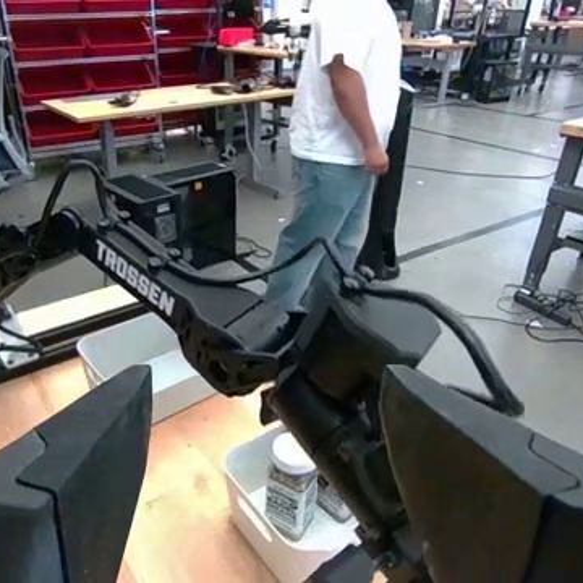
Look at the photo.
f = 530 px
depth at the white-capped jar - 50.8 cm
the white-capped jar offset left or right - right 6.0 cm
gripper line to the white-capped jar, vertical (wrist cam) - down 29.9 cm
